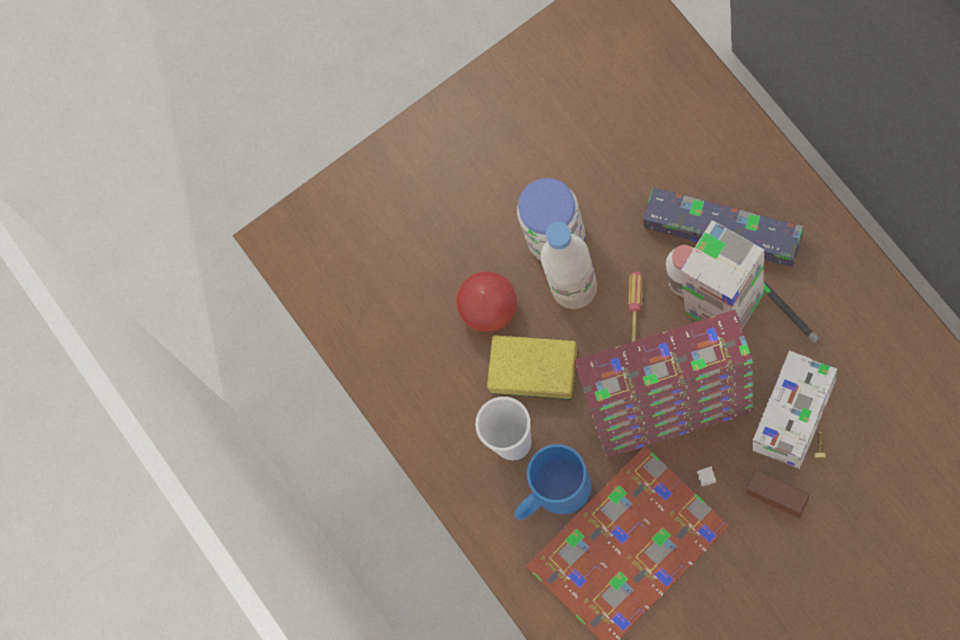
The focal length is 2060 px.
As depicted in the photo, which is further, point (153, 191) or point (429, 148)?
point (153, 191)

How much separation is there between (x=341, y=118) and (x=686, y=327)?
1287mm

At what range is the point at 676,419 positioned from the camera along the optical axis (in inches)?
99.86

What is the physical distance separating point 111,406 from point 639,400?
0.63 meters

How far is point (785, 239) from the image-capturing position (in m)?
2.64

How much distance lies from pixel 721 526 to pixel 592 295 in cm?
34.3

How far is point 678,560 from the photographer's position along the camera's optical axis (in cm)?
257.7

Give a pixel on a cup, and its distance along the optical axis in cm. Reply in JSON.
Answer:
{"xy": [505, 427], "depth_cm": 265.5}

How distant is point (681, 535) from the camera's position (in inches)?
101.77

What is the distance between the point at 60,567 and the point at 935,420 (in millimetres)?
1504

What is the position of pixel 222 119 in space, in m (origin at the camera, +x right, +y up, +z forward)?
(-0.442, 0.344, 3.541)

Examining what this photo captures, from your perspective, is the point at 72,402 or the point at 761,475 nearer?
the point at 761,475

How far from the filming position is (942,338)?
8.588 feet

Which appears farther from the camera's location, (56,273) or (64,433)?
(64,433)

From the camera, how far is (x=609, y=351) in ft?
7.79

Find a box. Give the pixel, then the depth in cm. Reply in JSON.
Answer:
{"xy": [794, 409], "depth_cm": 254.5}

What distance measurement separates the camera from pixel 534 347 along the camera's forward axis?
104.25 inches

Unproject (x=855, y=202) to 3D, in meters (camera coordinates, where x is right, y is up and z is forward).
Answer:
(0.611, 0.191, 3.358)

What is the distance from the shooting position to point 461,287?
2.66 m
